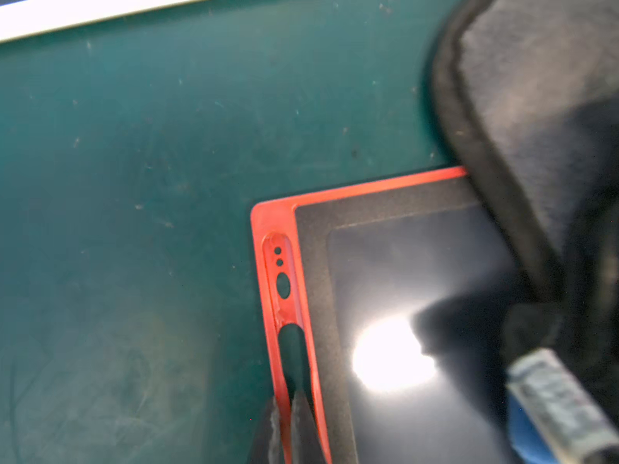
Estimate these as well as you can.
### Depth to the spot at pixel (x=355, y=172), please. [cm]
approx. 9.3 cm

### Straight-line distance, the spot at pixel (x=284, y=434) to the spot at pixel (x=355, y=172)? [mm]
approx. 88 mm

